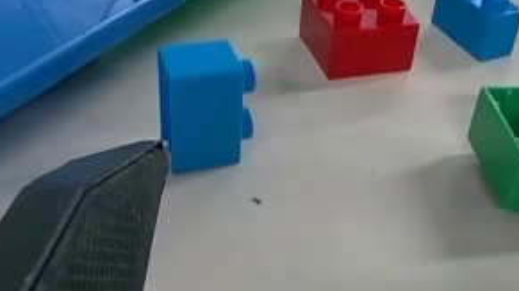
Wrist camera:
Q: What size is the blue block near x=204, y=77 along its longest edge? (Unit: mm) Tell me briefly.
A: close to 35 mm
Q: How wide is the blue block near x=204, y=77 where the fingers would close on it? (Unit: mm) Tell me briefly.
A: Around 21 mm across.
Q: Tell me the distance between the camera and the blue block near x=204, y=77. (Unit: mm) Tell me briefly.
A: About 181 mm.
